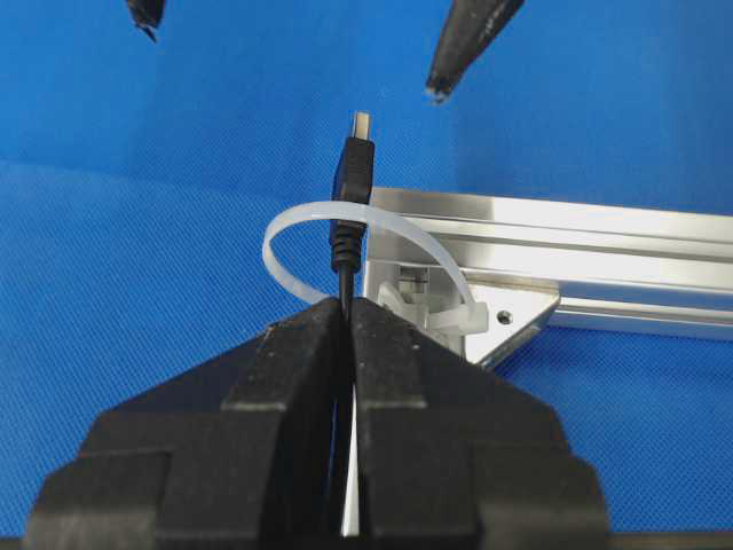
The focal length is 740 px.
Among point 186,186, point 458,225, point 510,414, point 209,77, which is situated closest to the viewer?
point 510,414

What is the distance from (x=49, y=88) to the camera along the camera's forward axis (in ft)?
0.89

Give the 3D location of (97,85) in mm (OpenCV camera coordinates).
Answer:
(-97, -73, 273)

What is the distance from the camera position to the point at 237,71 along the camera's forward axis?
278 mm

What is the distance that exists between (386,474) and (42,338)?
18.0 cm

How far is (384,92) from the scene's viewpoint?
273 millimetres

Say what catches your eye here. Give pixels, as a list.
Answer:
- wire [347, 225]

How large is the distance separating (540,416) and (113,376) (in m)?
0.16

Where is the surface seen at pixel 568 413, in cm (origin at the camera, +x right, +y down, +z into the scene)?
(5.9, 3.7, 21.3)

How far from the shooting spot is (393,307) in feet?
0.64

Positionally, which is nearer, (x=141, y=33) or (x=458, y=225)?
(x=458, y=225)

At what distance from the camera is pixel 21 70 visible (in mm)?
276

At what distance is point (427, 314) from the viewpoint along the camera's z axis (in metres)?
0.20

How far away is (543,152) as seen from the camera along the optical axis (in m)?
0.26

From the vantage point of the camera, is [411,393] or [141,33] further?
[141,33]

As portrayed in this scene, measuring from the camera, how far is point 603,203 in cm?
25.0

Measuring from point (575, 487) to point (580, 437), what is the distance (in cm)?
14.8

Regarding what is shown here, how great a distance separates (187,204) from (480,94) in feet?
0.37
